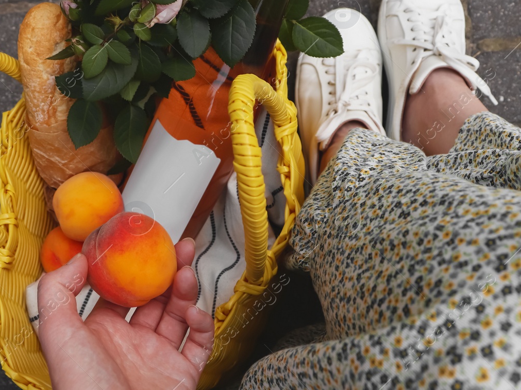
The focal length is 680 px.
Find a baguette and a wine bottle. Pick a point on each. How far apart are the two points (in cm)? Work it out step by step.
Baguette: pixel (55, 104), depth: about 53.1 cm
Wine bottle: pixel (203, 98), depth: about 54.9 cm
Offset in the image plane: about 11.4 cm
Depth offset = 54.9 - 53.1 = 1.8 cm
Distance = sqrt(offset in the image plane^2 + depth offset^2) = sqrt(11.4^2 + 1.8^2) = 11.5 cm
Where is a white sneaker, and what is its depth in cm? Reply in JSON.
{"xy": [422, 34], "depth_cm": 70.6}
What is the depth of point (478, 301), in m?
0.351
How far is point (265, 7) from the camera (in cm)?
53.6
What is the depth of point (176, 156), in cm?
52.8
